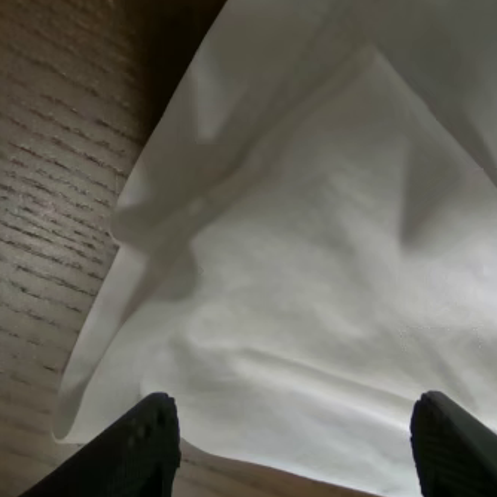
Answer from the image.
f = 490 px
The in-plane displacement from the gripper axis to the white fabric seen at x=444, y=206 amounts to 4.2 cm to the right and 2.3 cm up.
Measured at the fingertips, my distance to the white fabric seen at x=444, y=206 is 7.4 cm.
